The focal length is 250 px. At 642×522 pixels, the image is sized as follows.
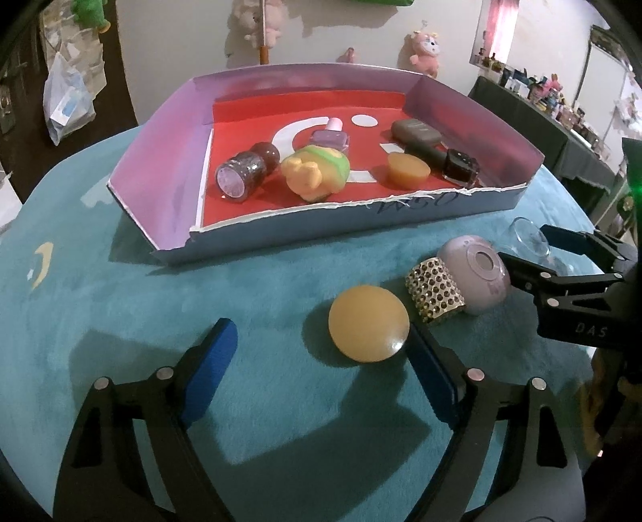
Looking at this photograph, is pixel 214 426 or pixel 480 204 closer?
pixel 214 426

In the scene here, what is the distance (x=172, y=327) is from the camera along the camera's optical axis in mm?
115

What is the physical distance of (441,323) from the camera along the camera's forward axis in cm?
12.4

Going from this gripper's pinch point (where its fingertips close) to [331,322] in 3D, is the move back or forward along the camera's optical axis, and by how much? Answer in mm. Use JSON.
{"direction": "back", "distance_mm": 23}

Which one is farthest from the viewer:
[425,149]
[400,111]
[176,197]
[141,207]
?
[400,111]

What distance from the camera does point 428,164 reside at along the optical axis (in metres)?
0.21

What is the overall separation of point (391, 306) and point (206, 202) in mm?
146

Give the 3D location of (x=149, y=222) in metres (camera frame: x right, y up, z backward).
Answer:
(-0.096, 0.019, -0.116)

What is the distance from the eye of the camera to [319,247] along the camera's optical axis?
15.1cm

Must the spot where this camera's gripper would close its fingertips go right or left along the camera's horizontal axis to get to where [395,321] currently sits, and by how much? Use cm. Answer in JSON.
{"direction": "right", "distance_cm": 3.6}

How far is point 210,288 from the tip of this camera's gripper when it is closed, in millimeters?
63

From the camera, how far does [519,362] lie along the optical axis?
0.11 metres

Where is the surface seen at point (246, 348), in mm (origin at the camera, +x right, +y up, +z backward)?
(-35, -45, -113)

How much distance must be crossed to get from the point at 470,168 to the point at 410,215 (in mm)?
106

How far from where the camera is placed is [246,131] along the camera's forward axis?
24.1cm

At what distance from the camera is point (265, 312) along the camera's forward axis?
0.409ft

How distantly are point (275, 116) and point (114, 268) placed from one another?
23.8 centimetres

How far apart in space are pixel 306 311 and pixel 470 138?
27.2 centimetres

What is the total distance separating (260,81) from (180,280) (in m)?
0.24

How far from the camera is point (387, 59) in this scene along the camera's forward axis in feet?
2.88

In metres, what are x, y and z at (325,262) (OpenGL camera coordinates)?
(0.004, -0.004, -0.145)

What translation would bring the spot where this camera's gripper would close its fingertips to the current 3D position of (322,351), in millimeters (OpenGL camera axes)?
(2, -11, 16)

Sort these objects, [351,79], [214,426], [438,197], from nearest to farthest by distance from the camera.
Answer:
[214,426] < [438,197] < [351,79]

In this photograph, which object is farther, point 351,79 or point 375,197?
point 351,79

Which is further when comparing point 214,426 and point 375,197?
point 375,197

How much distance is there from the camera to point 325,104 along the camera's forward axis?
0.27 m
